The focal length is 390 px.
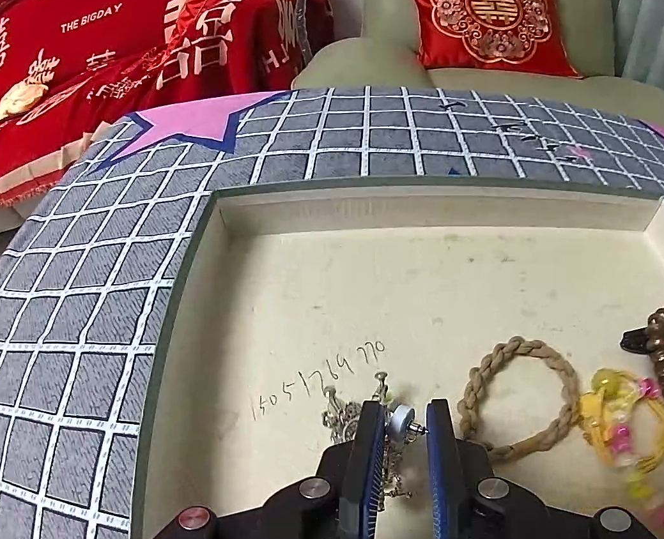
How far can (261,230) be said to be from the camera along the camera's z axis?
22.6 centimetres

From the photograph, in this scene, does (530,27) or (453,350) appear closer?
(453,350)

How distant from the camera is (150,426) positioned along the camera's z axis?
0.12m

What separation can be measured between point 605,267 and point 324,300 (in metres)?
0.17

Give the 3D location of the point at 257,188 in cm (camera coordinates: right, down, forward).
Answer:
(-4.2, -4.5, 21.3)

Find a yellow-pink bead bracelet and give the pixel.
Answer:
[646, 443]

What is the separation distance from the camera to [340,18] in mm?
1281

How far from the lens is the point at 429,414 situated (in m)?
0.10

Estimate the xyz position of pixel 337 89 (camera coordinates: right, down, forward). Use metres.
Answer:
(-0.001, -0.200, 0.406)

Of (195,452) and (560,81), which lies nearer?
(195,452)

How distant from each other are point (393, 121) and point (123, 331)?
0.27 metres

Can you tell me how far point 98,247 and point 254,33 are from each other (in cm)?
63.6

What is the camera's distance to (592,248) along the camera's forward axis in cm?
20.6

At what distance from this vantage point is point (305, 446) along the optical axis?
0.463ft

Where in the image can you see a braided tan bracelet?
[521,398]

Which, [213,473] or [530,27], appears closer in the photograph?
[213,473]

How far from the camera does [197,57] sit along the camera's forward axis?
27.72 inches

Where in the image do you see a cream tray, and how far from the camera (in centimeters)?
(441, 213), 21.8 centimeters

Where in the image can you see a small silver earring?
(401,422)

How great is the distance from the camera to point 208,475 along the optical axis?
13.4cm

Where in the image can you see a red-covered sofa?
(103, 41)

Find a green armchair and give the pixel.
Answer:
[486, 2]
